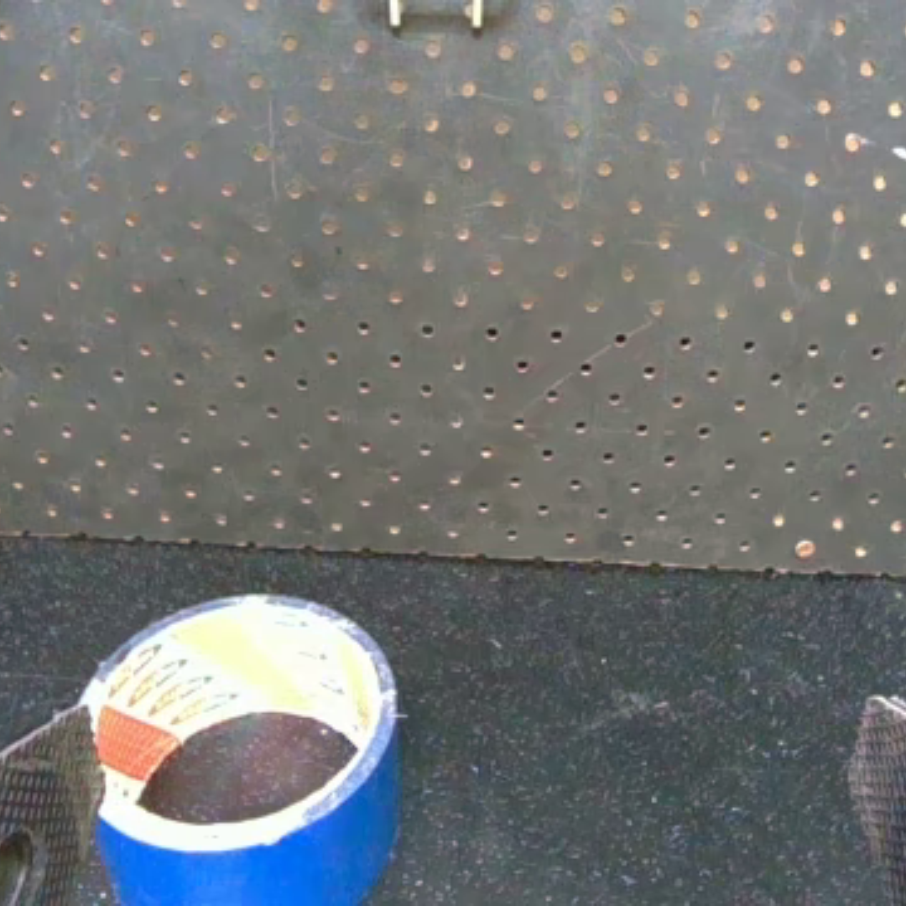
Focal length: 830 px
(1) pointing at the blue tape roll: required horizontal and vertical move
Answer in centimeters. Return JSON. Positive means left and up.
Solution: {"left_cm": 4.4, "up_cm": -11.0}
(2) Is the blue tape roll beyond where the jaws end up after a 2 cm advance along their pointing direction? Return JSON.
Solution: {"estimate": true}
